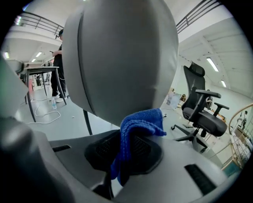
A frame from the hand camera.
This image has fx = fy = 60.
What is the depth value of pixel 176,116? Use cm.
128.5 centimeters or so.
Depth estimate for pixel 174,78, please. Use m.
It's roughly 2.731 meters from the lens.
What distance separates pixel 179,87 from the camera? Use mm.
Maybe 2911 millimeters.
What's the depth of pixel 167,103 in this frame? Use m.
Approximately 2.775 meters.
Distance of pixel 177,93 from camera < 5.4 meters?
yes
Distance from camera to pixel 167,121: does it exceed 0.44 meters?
yes
